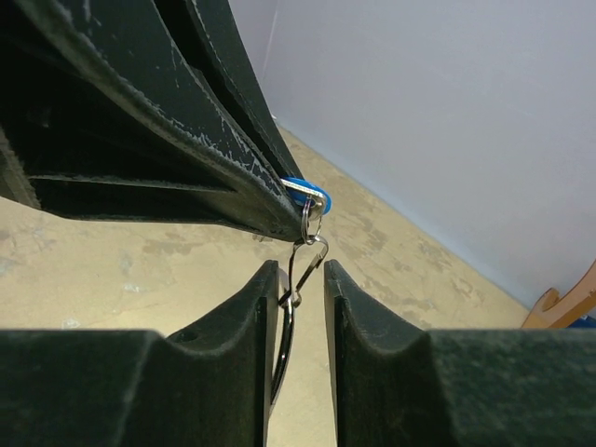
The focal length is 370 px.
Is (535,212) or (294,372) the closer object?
(294,372)

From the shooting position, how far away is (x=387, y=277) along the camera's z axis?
0.54 m

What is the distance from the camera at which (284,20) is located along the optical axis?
762mm

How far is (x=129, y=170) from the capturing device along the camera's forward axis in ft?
0.30

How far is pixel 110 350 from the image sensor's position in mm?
34

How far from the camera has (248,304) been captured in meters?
0.10

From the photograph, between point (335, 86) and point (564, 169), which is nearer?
point (564, 169)

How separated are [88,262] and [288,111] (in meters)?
0.56

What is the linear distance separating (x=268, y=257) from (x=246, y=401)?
443mm

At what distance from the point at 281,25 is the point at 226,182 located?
79.3 centimetres

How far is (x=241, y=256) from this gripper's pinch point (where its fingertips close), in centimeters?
35.4

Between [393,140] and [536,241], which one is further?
[393,140]

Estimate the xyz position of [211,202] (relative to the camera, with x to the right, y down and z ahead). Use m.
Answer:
(-0.028, -0.008, 0.113)

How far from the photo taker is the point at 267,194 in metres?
0.10

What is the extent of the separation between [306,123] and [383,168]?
0.689 feet

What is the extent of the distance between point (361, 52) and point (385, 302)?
1.493 ft

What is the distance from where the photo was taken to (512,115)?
533mm

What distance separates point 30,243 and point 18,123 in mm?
442

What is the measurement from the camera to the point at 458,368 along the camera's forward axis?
32mm

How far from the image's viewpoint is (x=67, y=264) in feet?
1.35

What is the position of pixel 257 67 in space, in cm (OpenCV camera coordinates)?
(-10.6, -36.6, 82.9)

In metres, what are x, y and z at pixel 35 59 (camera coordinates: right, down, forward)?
(-0.049, -0.031, 0.067)

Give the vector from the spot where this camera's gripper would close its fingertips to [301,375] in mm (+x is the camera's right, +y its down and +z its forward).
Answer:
(-2, 140, 236)

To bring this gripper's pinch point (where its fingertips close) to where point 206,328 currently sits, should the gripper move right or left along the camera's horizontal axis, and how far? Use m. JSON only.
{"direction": "left", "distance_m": 0.020}

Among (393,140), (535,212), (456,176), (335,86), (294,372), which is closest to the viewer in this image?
(294,372)

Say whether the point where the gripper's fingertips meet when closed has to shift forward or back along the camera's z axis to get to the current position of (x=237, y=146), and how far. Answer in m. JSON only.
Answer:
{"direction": "back", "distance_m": 0.063}

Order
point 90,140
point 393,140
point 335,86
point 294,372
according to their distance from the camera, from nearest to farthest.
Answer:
point 90,140 → point 294,372 → point 393,140 → point 335,86
